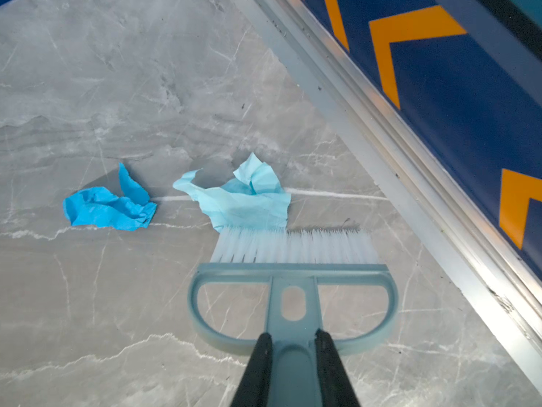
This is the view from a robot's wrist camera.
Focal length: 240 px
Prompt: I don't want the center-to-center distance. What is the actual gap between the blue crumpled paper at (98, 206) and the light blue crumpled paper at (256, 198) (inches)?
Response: About 0.6 in.

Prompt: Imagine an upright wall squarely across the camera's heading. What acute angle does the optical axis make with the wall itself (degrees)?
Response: About 14 deg.

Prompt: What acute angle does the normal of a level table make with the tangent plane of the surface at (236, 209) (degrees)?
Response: About 73 deg.

